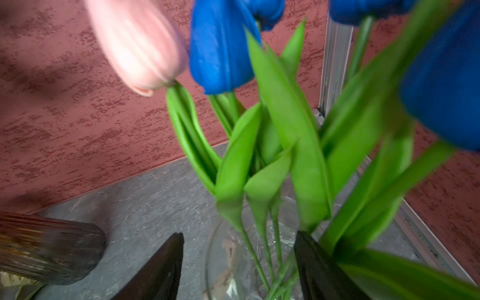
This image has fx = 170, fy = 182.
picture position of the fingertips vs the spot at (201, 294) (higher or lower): Higher.
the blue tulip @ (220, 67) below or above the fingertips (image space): Above.
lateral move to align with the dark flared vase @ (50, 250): Left 31.8 cm.
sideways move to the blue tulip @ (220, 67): Left 0.8 cm.
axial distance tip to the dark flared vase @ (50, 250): 11.7 cm.
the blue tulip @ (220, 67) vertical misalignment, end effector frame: Up 8.4 cm.
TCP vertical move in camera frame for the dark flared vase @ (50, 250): Down.
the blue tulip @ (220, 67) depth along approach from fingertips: 2.3 cm.
